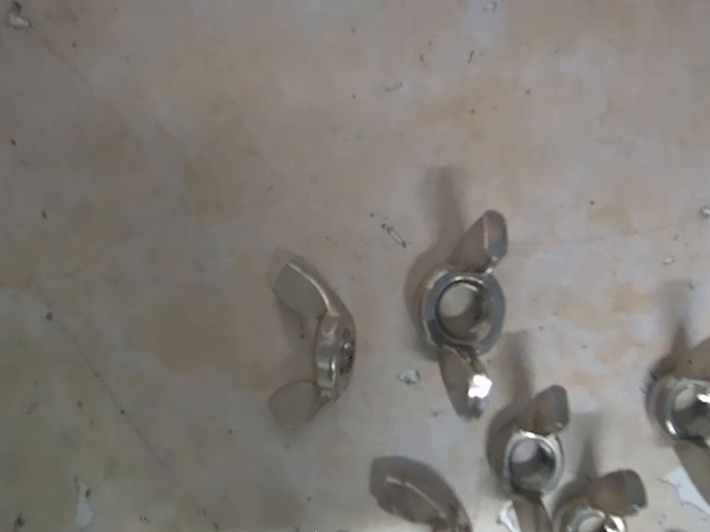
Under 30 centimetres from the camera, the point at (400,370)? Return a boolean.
true
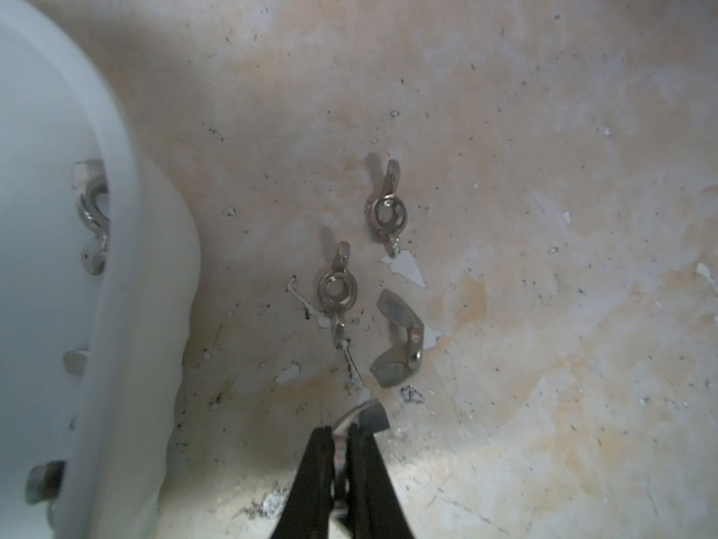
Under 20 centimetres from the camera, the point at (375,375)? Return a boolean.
true
